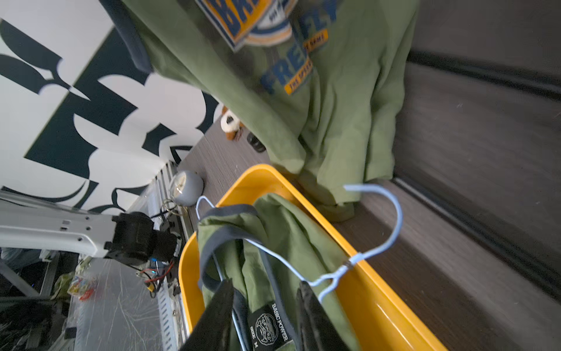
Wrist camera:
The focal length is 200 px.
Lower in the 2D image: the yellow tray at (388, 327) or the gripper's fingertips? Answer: In the 2D image, the yellow tray at (388, 327) appears lower than the gripper's fingertips.
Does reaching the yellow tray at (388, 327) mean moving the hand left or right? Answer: The yellow tray at (388, 327)? right.
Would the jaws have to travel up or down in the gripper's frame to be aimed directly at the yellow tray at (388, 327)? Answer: You'd move down.
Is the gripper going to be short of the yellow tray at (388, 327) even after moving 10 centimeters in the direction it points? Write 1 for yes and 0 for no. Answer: 0
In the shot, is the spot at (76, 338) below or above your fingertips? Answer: In the shot, the spot at (76, 338) is below the fingertips.
